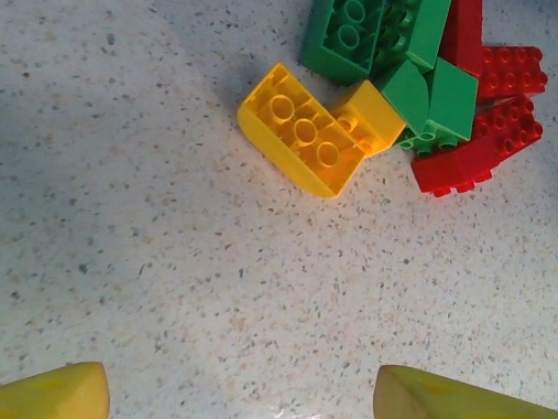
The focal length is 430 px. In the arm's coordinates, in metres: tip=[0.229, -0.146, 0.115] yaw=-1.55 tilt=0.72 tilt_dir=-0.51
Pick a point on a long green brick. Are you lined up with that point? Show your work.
Long green brick: pixel (348, 7)
Going straight down, the gripper lands at: (144, 337)
Gap right in the image ≈ 0.098 m
Gap up in the image ≈ 0.169 m
Image right, in the arm's axes = (cos(yaw), sin(yaw)) = (cos(-1.55), sin(-1.55)) = (0.021, -1.000)
Image up, in the arm's axes = (-sin(yaw), cos(yaw)) = (1.000, 0.021)
Move = gap right × image right + gap up × image up = 0.098 × (0.021, -1.000) + 0.169 × (1.000, 0.021) = (0.171, -0.094) m
Target = tip + move = (0.229, -0.146) + (0.171, -0.094) = (0.400, -0.240) m
Length of the move = √(0.171² + (-0.094)²) = 0.195 m
Lined up (within 0.02 m)? 0.195 ≥ 0.02, so no
